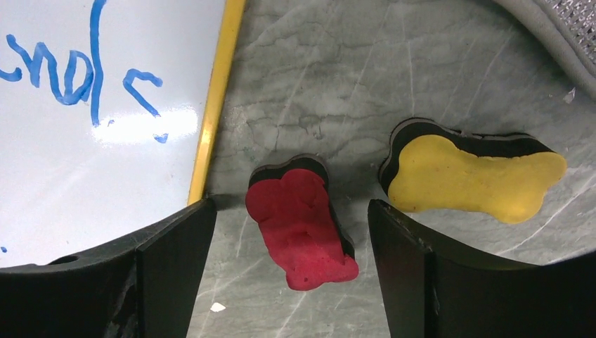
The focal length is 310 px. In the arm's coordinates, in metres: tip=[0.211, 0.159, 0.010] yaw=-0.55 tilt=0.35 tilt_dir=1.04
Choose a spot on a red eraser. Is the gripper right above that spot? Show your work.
Red eraser: pixel (302, 225)
Spot straight below the gripper: (291, 205)
Offset right in the picture ≈ 0.005 m
Offset up in the picture ≈ 0.005 m (measured parallel to the ground, though from here the point appears below the landing spot)
Picture right, in the arm's axes = (cos(yaw), sin(yaw)) = (cos(-0.55), sin(-0.55)) = (0.853, -0.523)
Picture up, in the arm's axes = (-sin(yaw), cos(yaw)) = (0.523, 0.853)
Move = offset right × picture right + offset up × picture up = 0.005 × (0.853, -0.523) + 0.005 × (0.523, 0.853) = (0.007, 0.002) m
New position = tip + move = (0.211, 0.159) + (0.007, 0.002) = (0.218, 0.161) m
Length of the move = √(0.007² + 0.002²) = 0.007 m
Lined up (within 0.02 m)? 0.007 < 0.02, so yes
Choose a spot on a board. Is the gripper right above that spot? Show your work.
Board: pixel (106, 177)
Spot straight below the gripper: (291, 205)
Offset right in the picture ≈ -0.084 m
Offset up in the picture ≈ 0.019 m
Picture right, in the arm's axes = (cos(yaw), sin(yaw)) = (cos(-0.55), sin(-0.55)) = (0.853, -0.523)
Picture up, in the arm's axes = (-sin(yaw), cos(yaw)) = (0.523, 0.853)
Move = offset right × picture right + offset up × picture up = -0.084 × (0.853, -0.523) + 0.019 × (0.523, 0.853) = (-0.062, 0.060) m
New position = tip + move = (0.211, 0.159) + (-0.062, 0.060) = (0.149, 0.219) m
Length of the move = √((-0.062)² + 0.060²) = 0.086 m
Lined up (within 0.02 m)? 0.086 ≥ 0.02, so no
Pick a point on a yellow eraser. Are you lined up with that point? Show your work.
Yellow eraser: pixel (471, 177)
Spot straight below the gripper: (291, 205)
Offset right in the picture ≈ 0.076 m
Offset up in the picture ≈ 0.024 m
Picture right, in the arm's axes = (cos(yaw), sin(yaw)) = (cos(-0.55), sin(-0.55)) = (0.853, -0.523)
Picture up, in the arm's axes = (-sin(yaw), cos(yaw)) = (0.523, 0.853)
Move = offset right × picture right + offset up × picture up = 0.076 × (0.853, -0.523) + 0.024 × (0.523, 0.853) = (0.077, -0.019) m
New position = tip + move = (0.211, 0.159) + (0.077, -0.019) = (0.288, 0.140) m
Length of the move = √(0.077² + (-0.019)²) = 0.079 m
Lined up (within 0.02 m)? 0.079 ≥ 0.02, so no
